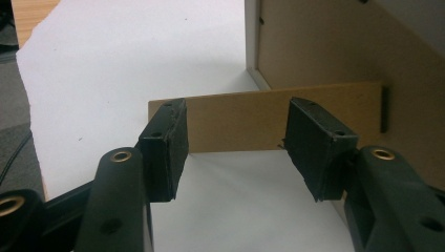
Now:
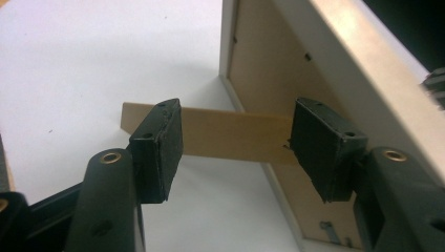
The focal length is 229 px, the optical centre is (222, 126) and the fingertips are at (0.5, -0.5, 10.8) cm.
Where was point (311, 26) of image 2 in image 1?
out of view
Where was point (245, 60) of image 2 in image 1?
[276, 40]
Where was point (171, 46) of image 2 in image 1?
[194, 46]
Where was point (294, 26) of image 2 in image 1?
out of view
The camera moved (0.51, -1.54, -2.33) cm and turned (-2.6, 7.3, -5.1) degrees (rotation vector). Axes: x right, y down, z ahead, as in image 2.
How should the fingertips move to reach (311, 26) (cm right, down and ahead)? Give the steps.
Same point in image 1: out of view, so can't triangulate
Depth ≈ 11.4 cm
Right of the camera = (x − centre x) × depth ÷ focal length = (311 − 222) × 11.4 ÷ 229 = 4.4 cm
Down from the camera = (y − centre y) × depth ÷ focal length = (26 − 126) × 11.4 ÷ 229 = -5.0 cm
From the fingertips = (right, down, depth) − fingertips = (4.4, -5.0, 11.4) − (0.5, -0.5, 10.8) = (3.9, -4.5, 0.6) cm
Between the fingers? no
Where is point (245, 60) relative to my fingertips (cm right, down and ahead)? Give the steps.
Same point in image 1: (276, 40)
Lens distortion: small
Corrected for the turn = (276, 40) rotated by (2.6, -7.3, 5.1) degrees = (254, 34)
Shift in y = 34 − 60 = -26 px
Pixels from centre = 34 − 126 = -92 px
Depth = (focal length × move down − pixels from centre × move ahead) ÷ shift = (229 × (-1.54) − (-92) × (-2.33)) ÷ (-26) = (-352.66 − 214.36) ÷ (-26) = -567.02 ÷ (-26) = 21.8 cm
Right of the camera = (x − centre x) × depth ÷ focal length = (245 − 222) × 21.8 ÷ 229 = 2.2 cm
Down from the camera = (y − centre y) × depth ÷ focal length = (60 − 126) × 21.8 ÷ 229 = -6.3 cm
From the fingertips = (right, down, depth) − fingertips = (2.2, -6.3, 21.8) − (0.5, -0.5, 10.8) = (1.7, -5.8, 11.0) cm
Between the fingers? no
